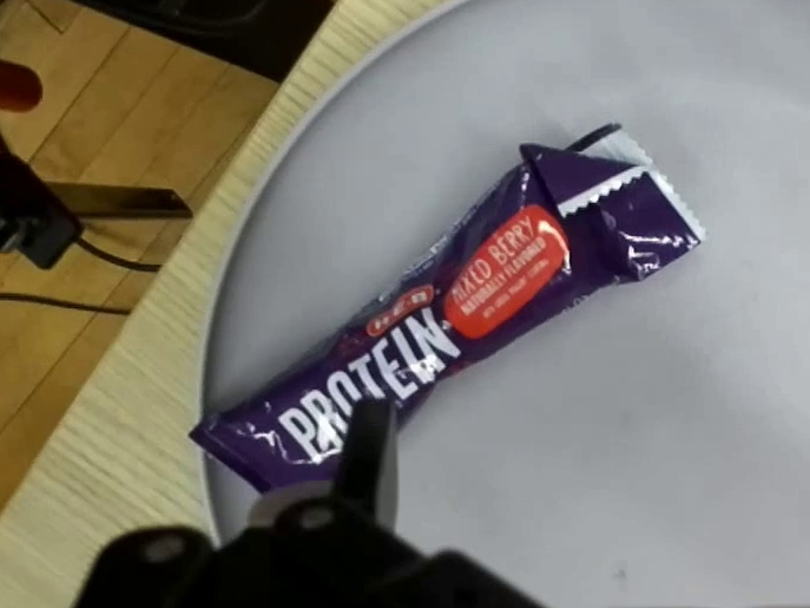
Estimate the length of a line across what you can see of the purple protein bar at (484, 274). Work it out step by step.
True size ~ 15.0 cm
Opposite edges: (207, 450), (653, 169)
Size in the image = sqrt((653 - 207)**2 + (450 - 169)**2) = 527 px
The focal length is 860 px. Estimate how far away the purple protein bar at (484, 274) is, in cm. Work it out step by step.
Depth = focal length * true size / size in the image = 860 * 15.0 / 527 = 24.5 cm
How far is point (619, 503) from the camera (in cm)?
25.5
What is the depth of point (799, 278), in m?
0.24
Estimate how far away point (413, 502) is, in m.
0.26
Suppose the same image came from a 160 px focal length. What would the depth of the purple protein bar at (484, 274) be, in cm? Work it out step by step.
Depth = focal length * true size / size in the image = 160 * 15.0 / 527 = 4.6 cm
